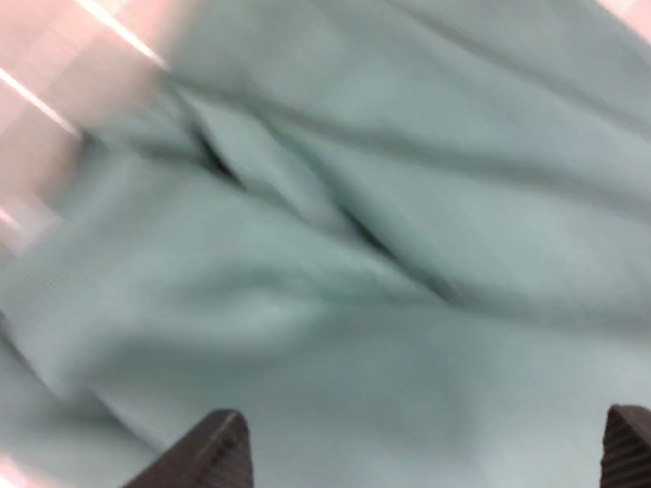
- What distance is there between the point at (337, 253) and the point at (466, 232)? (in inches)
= 1.9
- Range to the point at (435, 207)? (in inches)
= 10.4
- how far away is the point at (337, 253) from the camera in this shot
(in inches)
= 10.4
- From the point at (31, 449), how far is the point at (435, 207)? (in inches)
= 6.9
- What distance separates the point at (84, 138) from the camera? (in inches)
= 11.2
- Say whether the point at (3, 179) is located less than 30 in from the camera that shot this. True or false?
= true
